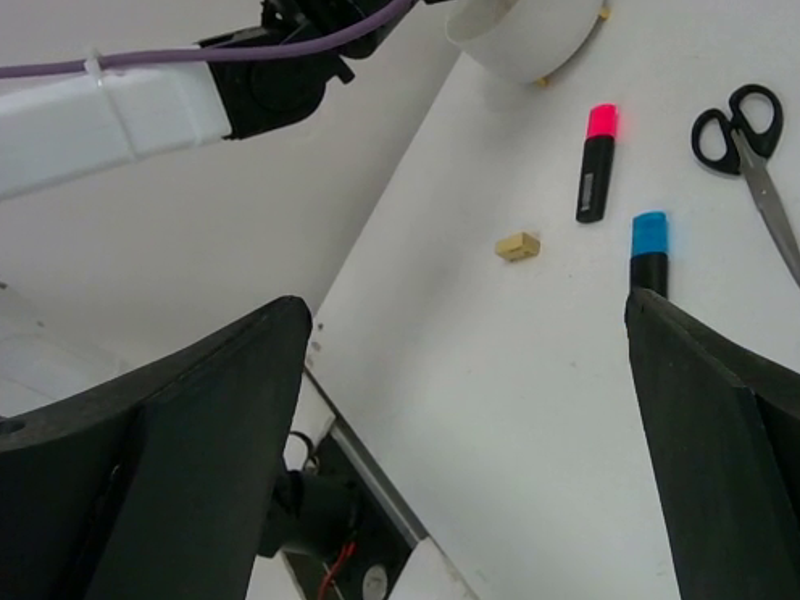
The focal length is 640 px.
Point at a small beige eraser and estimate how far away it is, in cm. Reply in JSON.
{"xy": [523, 244], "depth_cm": 52.5}
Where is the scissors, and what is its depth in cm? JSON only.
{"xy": [749, 147], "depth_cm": 41.6}
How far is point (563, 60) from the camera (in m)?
0.608
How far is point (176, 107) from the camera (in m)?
0.371
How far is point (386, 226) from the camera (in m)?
0.764
